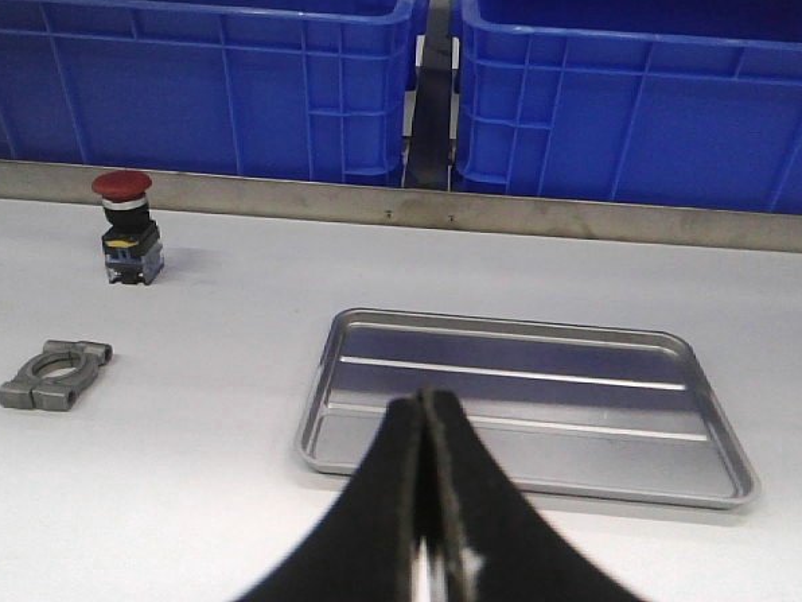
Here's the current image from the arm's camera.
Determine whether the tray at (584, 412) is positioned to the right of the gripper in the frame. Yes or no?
yes
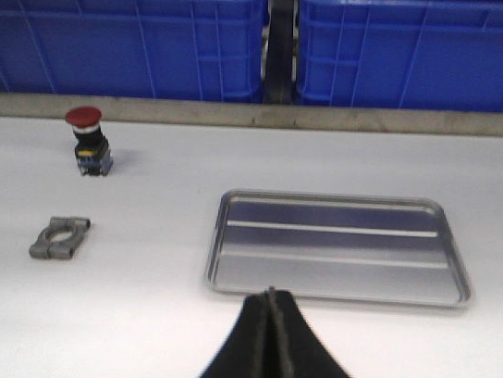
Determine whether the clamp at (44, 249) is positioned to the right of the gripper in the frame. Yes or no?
no
